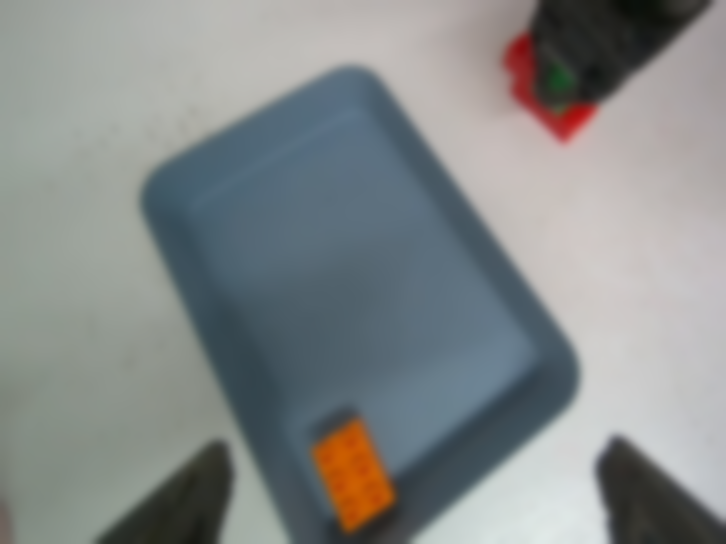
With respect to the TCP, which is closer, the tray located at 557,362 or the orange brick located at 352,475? orange brick
